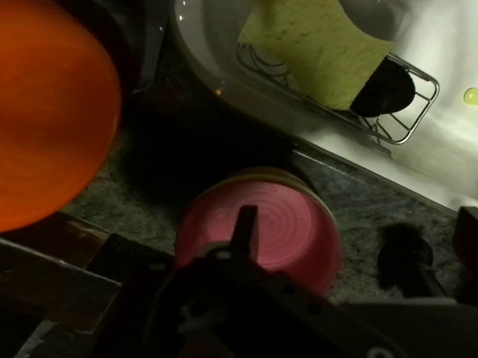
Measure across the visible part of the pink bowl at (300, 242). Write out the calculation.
Real span ~ 11.1 cm
Edges: (185, 215), (340, 247)
Span in the image = sqrt((340 - 185)**2 + (247 - 215)**2) = 158 px
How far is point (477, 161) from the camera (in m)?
0.510
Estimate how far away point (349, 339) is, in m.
0.072
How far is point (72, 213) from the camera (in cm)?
31.1
